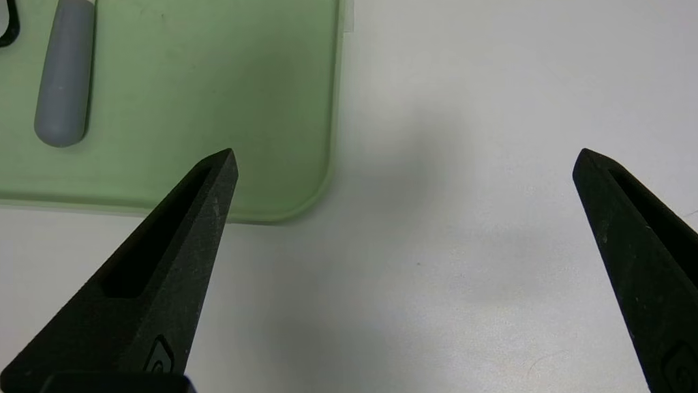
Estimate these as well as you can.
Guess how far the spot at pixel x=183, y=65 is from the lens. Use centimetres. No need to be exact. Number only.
26
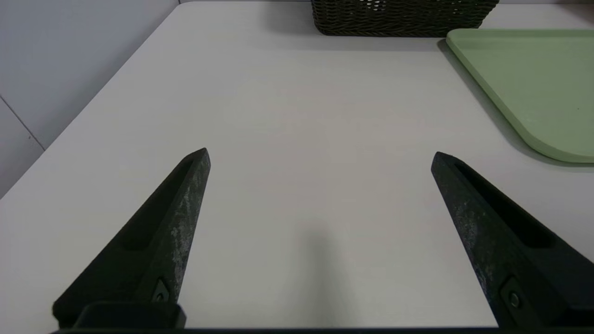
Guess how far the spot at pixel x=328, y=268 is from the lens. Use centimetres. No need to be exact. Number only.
18
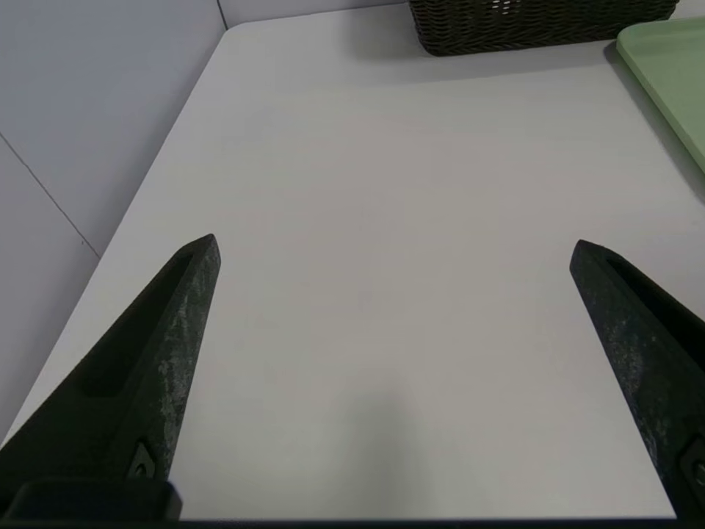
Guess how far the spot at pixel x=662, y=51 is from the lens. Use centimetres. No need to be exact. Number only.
42
